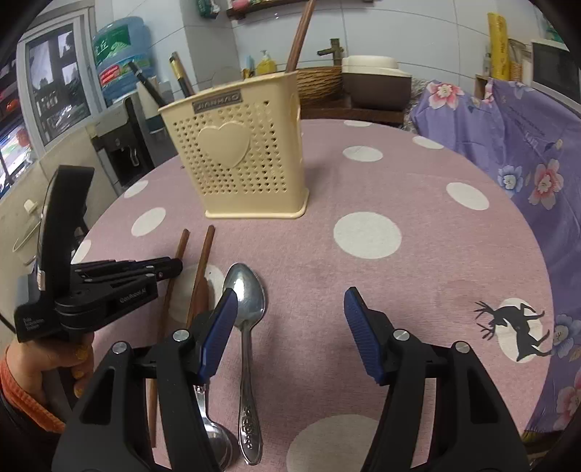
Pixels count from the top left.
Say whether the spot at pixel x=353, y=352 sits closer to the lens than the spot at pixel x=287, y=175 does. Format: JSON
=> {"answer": true}
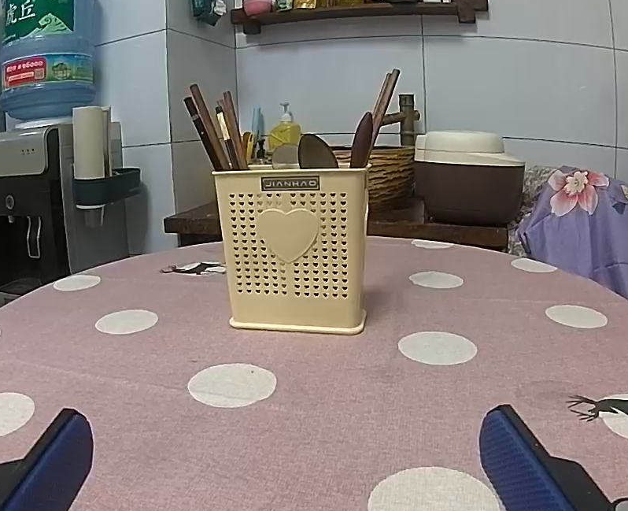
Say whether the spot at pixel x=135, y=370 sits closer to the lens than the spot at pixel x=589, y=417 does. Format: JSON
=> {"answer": false}
